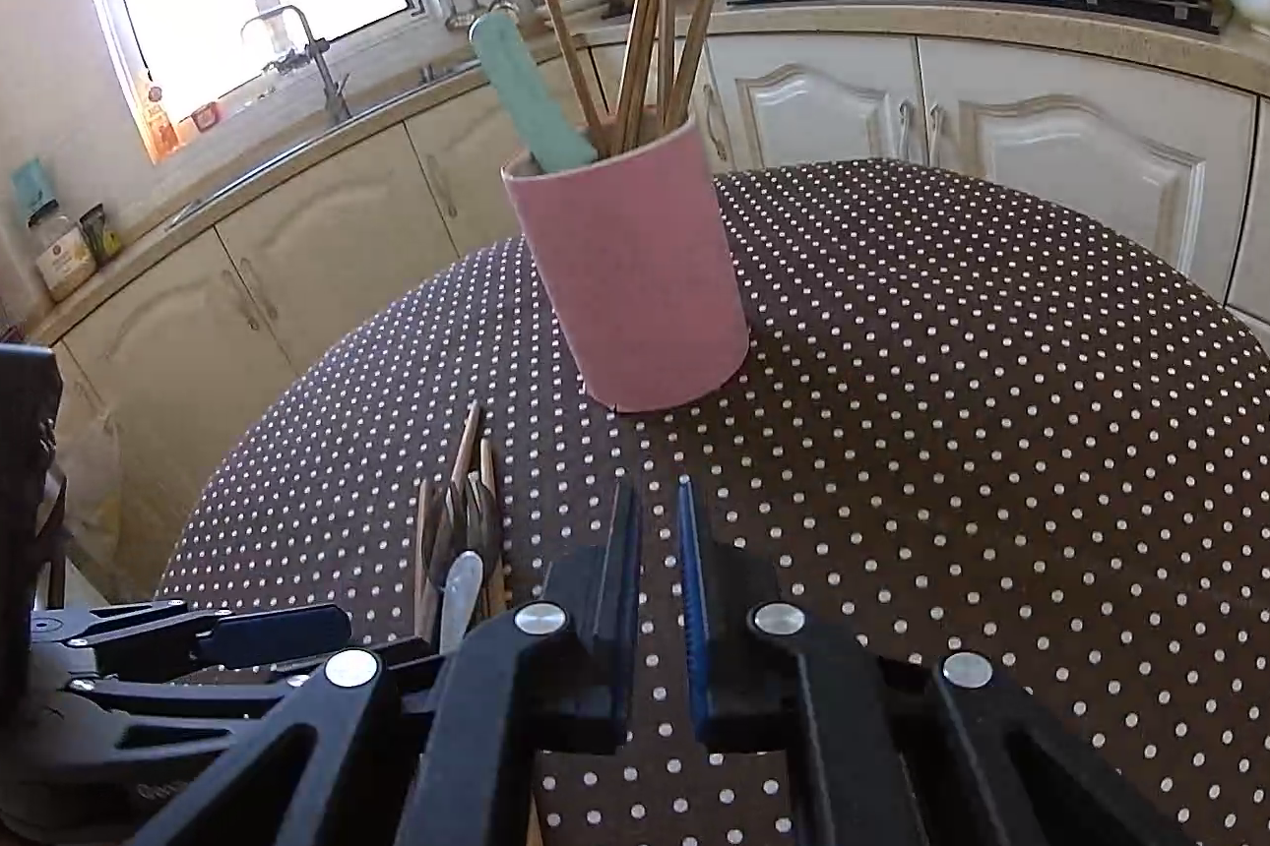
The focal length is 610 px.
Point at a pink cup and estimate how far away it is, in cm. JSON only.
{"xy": [624, 237], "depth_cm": 21.4}
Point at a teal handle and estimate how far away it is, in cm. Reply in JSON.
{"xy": [558, 149], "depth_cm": 24.6}
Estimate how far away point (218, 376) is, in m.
0.986
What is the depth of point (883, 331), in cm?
26.0
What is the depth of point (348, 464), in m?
0.282
